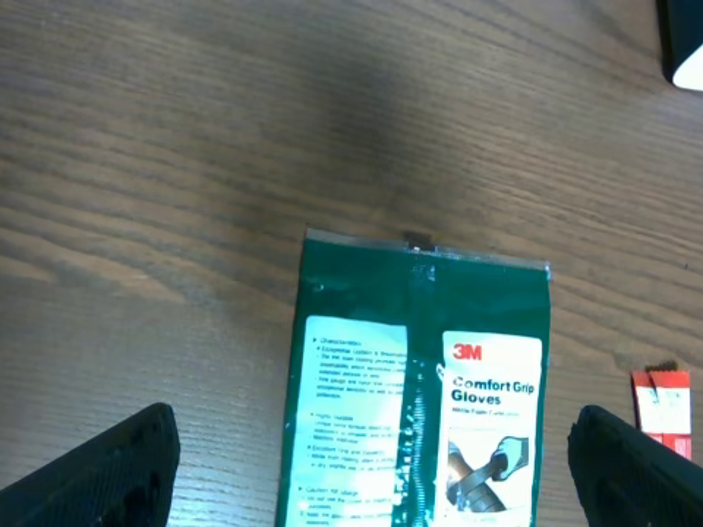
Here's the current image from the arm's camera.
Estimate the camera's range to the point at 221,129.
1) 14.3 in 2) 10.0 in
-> 2) 10.0 in
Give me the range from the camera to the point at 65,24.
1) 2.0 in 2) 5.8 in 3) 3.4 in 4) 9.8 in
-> 4) 9.8 in
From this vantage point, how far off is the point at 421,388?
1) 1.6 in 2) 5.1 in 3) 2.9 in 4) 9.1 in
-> 4) 9.1 in
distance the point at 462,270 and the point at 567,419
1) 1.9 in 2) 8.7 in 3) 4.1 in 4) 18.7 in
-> 3) 4.1 in
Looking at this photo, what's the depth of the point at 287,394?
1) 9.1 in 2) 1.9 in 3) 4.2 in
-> 1) 9.1 in
